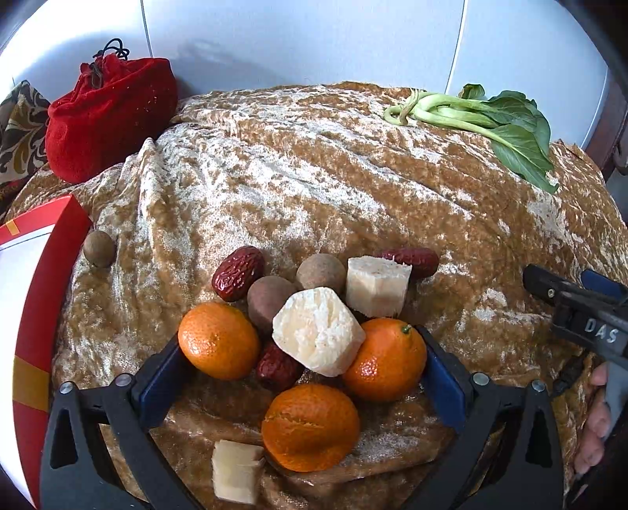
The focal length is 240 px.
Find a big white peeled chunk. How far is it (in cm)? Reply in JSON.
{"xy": [314, 328], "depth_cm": 7.9}
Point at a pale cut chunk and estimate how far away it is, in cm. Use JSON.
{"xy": [236, 457], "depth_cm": 6.5}
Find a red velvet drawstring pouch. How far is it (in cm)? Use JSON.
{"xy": [138, 100], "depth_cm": 14.5}
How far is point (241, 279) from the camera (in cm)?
10.3
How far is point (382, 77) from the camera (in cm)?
23.1
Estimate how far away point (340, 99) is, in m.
0.21
